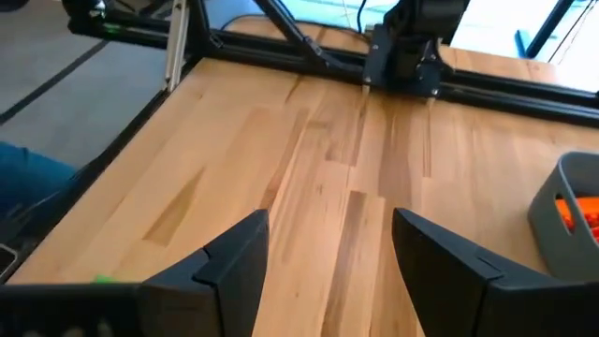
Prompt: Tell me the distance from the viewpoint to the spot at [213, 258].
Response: 0.069m from the camera.

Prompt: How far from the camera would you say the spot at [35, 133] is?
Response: I'd say 1.533m.

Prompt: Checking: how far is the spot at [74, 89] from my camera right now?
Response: Close to 1.760m.

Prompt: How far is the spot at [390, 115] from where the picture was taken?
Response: About 0.480m from the camera.

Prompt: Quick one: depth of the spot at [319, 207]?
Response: I'd say 0.370m.

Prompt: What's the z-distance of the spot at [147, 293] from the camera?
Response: It's roughly 0.039m from the lens.

